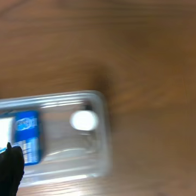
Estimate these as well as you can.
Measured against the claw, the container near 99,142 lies left.
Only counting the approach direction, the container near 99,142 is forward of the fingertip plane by 0.22 m.
